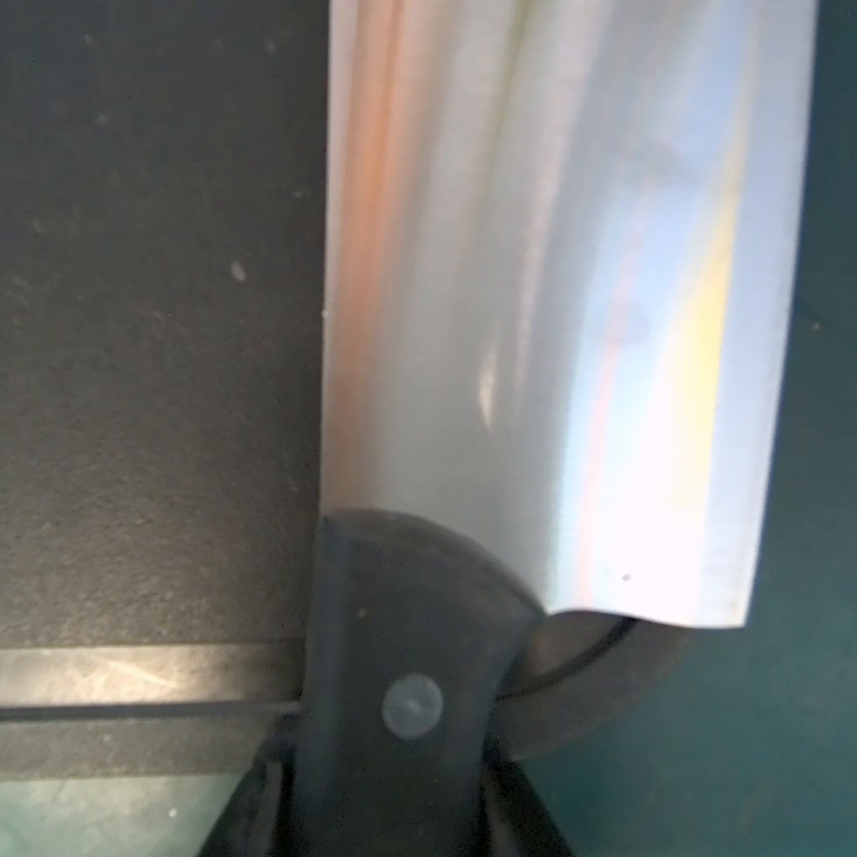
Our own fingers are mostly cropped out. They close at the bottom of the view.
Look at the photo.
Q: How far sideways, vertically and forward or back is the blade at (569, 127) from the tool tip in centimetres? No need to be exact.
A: 2 cm right, then 9 cm up, then 3 cm forward
